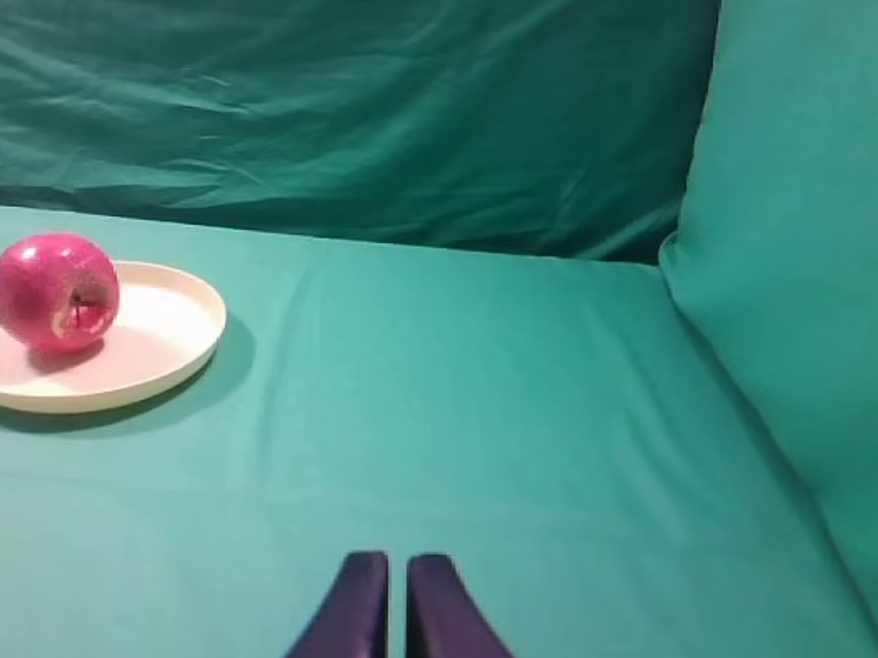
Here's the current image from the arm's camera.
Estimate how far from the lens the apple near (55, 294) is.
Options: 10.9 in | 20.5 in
20.5 in
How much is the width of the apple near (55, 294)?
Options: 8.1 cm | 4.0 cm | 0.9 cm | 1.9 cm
8.1 cm
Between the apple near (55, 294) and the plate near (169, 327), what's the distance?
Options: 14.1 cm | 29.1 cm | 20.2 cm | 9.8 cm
9.8 cm
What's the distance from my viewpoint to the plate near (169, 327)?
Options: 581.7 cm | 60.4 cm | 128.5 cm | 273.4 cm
60.4 cm
